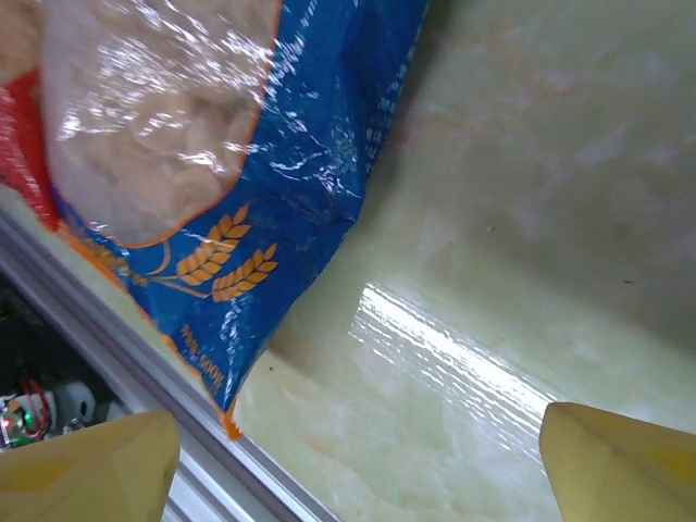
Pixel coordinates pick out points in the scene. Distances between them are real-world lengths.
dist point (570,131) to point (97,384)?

29.3 centimetres

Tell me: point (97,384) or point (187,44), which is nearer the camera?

point (187,44)

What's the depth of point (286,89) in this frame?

13.4 centimetres

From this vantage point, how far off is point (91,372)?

27.1 centimetres

